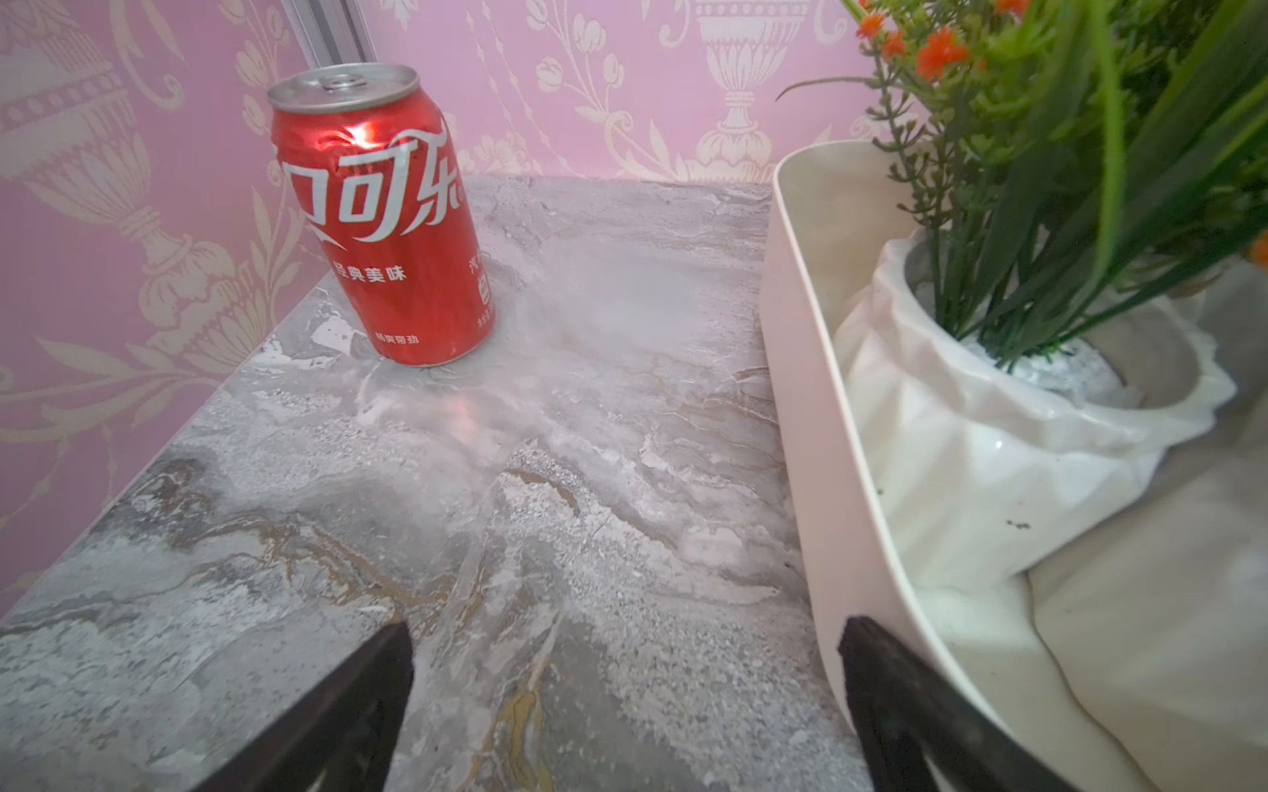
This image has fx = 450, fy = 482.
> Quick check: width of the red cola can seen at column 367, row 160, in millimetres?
60 millimetres
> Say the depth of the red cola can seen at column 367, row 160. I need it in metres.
0.158 metres
